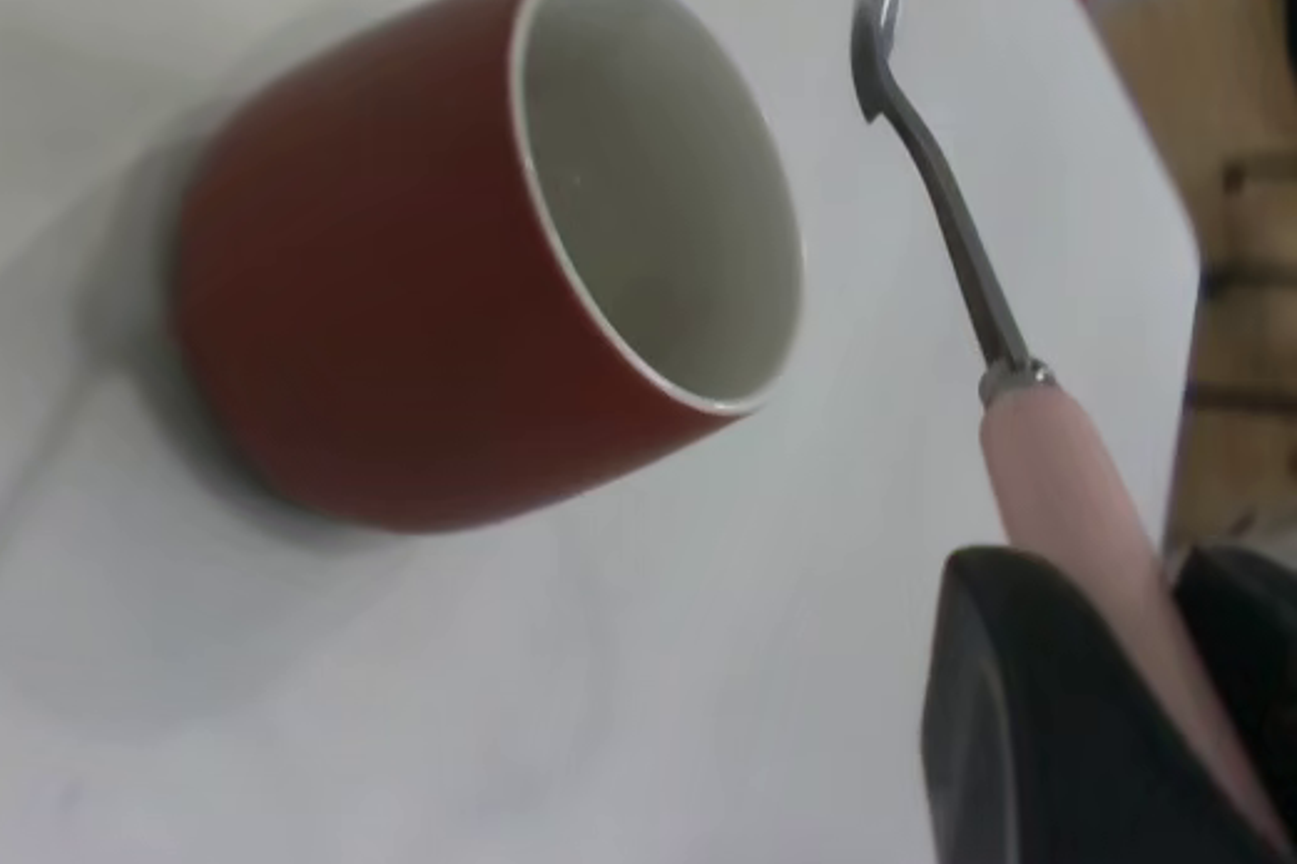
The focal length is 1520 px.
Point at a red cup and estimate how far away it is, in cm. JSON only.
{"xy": [449, 297], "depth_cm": 23.3}
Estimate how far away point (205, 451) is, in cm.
27.4
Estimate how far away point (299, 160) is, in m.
0.254
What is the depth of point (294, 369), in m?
0.253
